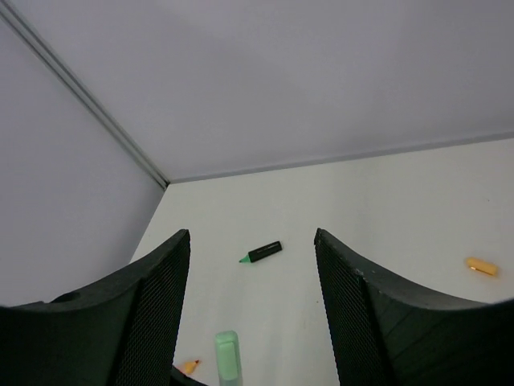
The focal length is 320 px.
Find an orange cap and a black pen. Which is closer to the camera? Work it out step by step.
Orange cap: pixel (482, 266), depth ≈ 48.2 cm
Black pen: pixel (263, 253), depth ≈ 67.6 cm
Compare the depths: 48.2 < 67.6
Closer: orange cap
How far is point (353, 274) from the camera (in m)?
0.093
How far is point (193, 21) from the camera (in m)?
0.618
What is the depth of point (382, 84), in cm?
63.1
